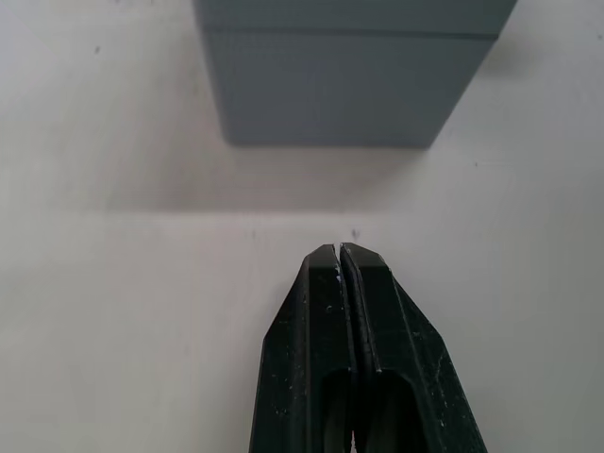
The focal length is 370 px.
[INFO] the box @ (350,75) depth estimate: 95 mm
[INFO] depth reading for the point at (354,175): 118 mm
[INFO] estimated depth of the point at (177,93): 125 mm
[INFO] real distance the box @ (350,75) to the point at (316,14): 20 mm
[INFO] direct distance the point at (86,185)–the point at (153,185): 19 mm
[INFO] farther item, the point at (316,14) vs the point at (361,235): the point at (361,235)
